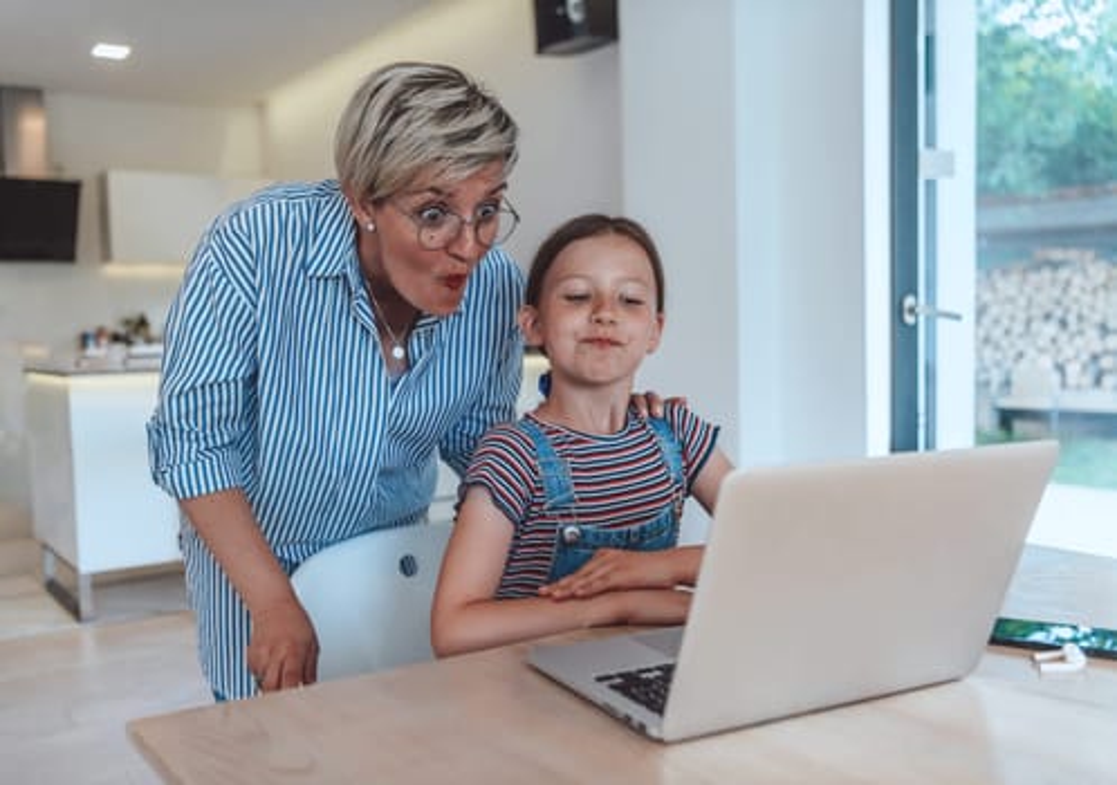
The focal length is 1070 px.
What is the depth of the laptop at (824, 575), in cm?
68.0
